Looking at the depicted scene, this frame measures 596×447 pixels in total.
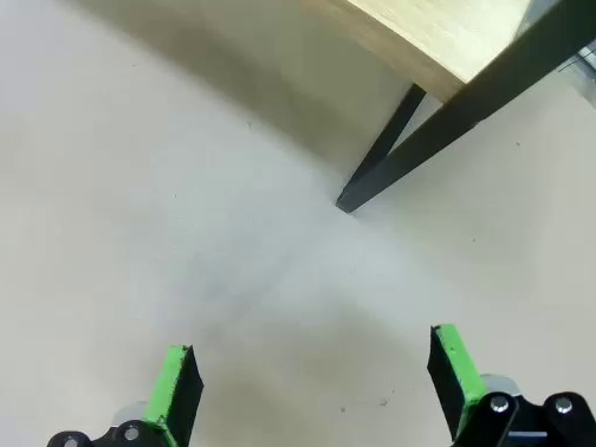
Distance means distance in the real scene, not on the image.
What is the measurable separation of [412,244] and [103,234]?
0.656 ft

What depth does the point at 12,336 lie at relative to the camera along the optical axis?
0.851ft

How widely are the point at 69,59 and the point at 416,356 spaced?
1.072 feet

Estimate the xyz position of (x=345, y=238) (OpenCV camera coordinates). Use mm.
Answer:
(29, 9, 263)

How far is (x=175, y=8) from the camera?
28.6 cm

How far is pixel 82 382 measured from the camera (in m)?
0.255

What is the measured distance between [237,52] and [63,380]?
0.258 m

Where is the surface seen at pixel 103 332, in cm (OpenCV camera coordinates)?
(-12.8, 7.2, 25.9)

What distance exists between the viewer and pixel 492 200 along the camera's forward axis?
264 mm

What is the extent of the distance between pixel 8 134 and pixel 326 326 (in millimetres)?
276

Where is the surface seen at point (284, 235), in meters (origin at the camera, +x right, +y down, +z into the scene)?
(-0.008, 0.008, 0.264)

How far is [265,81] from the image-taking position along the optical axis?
27.6cm

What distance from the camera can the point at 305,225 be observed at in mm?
264

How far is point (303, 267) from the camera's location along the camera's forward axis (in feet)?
0.858

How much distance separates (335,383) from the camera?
25.3 cm

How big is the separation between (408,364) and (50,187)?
10.63 inches

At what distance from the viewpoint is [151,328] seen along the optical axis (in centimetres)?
25.9

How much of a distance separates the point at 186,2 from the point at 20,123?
157 millimetres
